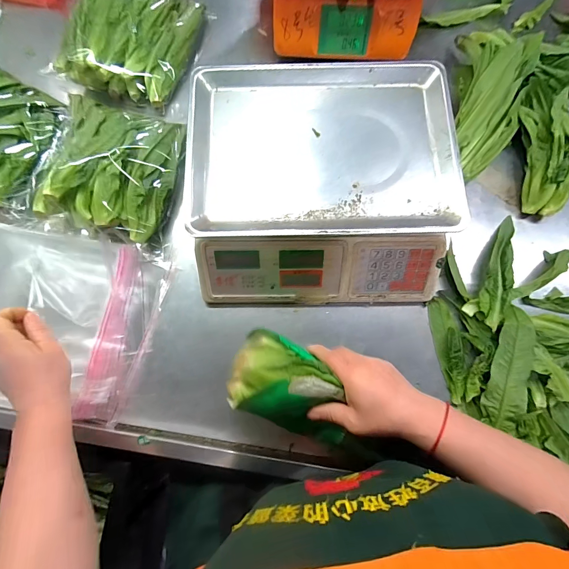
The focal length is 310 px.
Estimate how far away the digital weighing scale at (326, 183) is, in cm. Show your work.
Opposite edges: (184, 183), (464, 183)
Real size ~ 39.7 cm
Size in the image = 464 - 184 = 280 px
Depth = focal length * real size / size in the image = 310 * 39.7 / 280 = 44.0 cm
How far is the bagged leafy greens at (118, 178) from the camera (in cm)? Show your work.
Opposite edges: (50, 155), (174, 192)
Real size ~ 19.1 cm
Size in the image = sqrt((174 - 50)**2 + (192 - 155)**2) = 129 px
Depth = focal length * real size / size in the image = 310 * 19.1 / 129 = 45.9 cm
